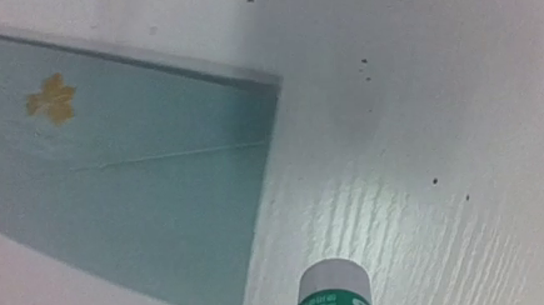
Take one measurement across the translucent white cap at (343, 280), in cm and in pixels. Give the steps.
Real size ~ 1.8 cm
Edge pixels: (301, 279), (369, 282)
Apparent size = sqrt((369 - 301)**2 + (282 - 279)**2) = 68 px
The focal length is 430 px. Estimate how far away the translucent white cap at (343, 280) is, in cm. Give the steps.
Depth = focal length * real size / apparent size = 430 * 1.8 / 68 = 11.4 cm
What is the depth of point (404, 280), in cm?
18.3
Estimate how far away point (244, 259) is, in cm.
18.5
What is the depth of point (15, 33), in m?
0.167
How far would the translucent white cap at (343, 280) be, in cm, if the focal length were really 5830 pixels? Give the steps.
Depth = focal length * real size / apparent size = 5830 * 1.8 / 68 = 154.3 cm
